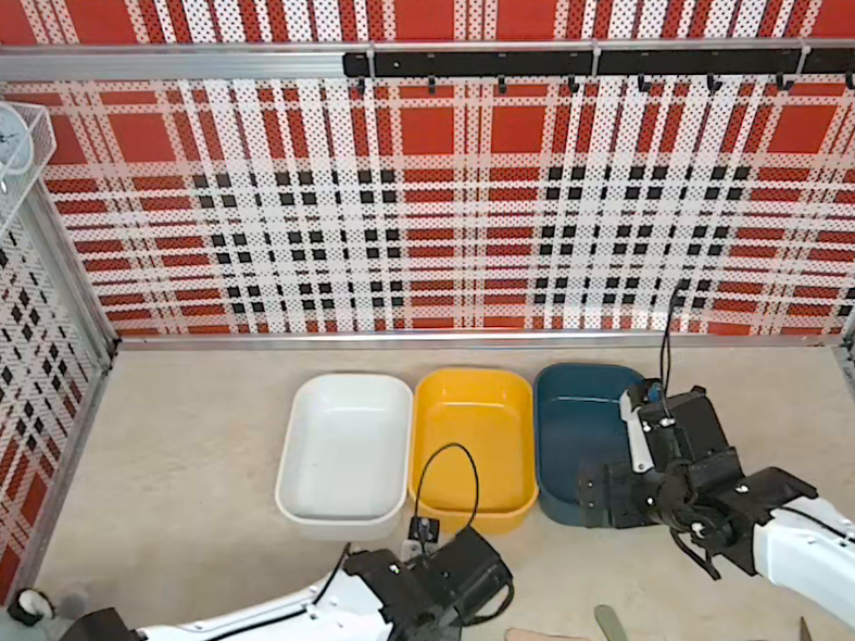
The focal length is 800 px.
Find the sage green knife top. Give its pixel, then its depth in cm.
(604, 615), 95.3 cm
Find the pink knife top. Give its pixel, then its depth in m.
(537, 640), 0.926 m
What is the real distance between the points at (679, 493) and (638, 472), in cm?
9.4
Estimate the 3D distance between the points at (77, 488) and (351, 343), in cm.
47.2
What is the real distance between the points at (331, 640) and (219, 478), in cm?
59.2
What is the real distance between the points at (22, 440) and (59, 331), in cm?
18.7
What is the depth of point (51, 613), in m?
0.756
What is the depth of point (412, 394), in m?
1.086
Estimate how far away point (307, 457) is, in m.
1.094
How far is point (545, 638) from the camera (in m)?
0.927
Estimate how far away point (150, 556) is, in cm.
99.5
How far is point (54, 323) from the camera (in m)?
1.151
